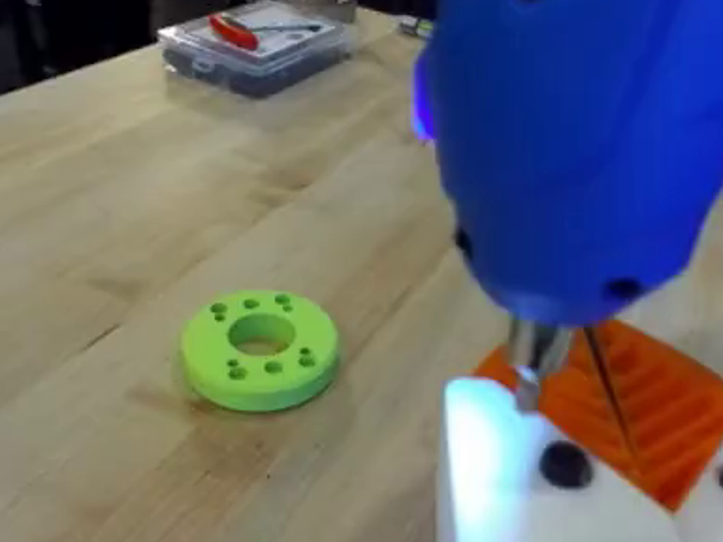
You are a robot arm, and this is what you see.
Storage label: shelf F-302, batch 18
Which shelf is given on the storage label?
The label gives shelf F-302.

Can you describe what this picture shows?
A blue tool-like part and a white and orange gripper piece are seen close up over a table, with a green ring with holes in it nearby and a clear case with a red-handled item on top in the background.

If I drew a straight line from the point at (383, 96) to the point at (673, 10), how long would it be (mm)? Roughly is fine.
711

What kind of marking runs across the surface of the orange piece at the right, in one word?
Ridges

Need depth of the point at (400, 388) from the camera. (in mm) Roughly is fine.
399

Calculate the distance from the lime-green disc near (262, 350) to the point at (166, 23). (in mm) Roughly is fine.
2515

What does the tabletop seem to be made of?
The tabletop seems to be made of light-coloured wood.

